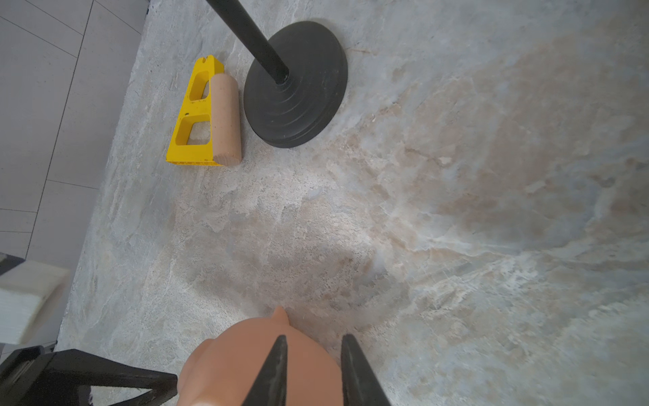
[request] Please provide the x, y, z coordinates, in meters, of the wooden cylinder in a frame centered at the closed fingertips of the gripper and aligned with the camera (x right, y down, z forward).
[reply] (-0.102, -0.183, 0.162)
